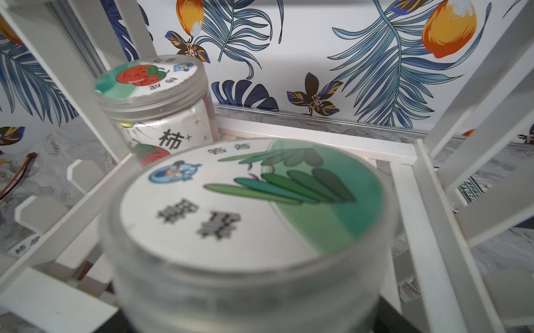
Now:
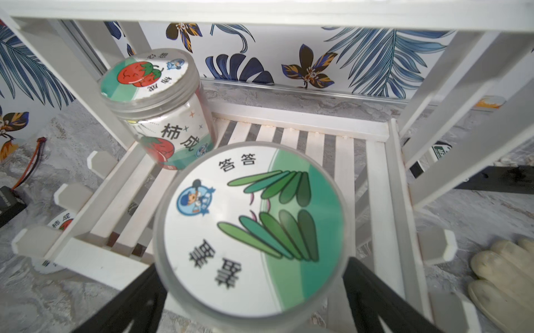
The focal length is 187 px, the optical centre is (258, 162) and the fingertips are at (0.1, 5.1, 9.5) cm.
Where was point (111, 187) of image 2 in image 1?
[93, 205]
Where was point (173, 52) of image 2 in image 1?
[182, 58]
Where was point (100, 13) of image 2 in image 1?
out of view
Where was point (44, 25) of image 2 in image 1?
[39, 10]
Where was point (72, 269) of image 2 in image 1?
[18, 313]
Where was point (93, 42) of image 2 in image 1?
[95, 40]
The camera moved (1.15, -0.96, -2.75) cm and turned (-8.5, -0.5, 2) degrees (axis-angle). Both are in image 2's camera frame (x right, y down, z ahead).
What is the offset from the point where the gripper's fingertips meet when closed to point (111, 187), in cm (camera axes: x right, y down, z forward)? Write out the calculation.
Match in image 1: (93, 205)
Lens distortion: small, but non-square pixels can throw off triangulation
Depth ≈ 19.3 cm
Right of the camera ≈ -15.1 cm
Down from the camera ≈ 2.4 cm
From the fingertips = (right, down, depth) − fingertips = (-15.1, 2.4, 19.3) − (0.1, 5.1, 9.5) = (-15.2, -2.7, 9.8) cm
Between the fingers? no
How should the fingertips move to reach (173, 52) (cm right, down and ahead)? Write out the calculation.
Match in image 1: (182, 58)
Lens distortion: small
With the camera's turn undone = (182, 58) rotated by (8.5, 0.5, -2) degrees = (172, 22)
Parallax in y = 22 − 52 = -30 px
Pixels from centre = 22 − 162 = -140 px
Depth = (focal length × move down − pixels from centre × move ahead) / parallax = (187 × (-0.96) − (-140) × (-2.75)) / (-30) = (-179.52 − 385) / (-30) = -564.52 / (-30) = 18.8 cm
Right of the camera ≈ -8.5 cm
Down from the camera ≈ -10.3 cm
From the fingertips = (right, down, depth) − fingertips = (-8.5, -10.3, 18.8) − (0.1, 5.1, 9.5) = (-8.6, -15.4, 9.3) cm
Between the fingers? no
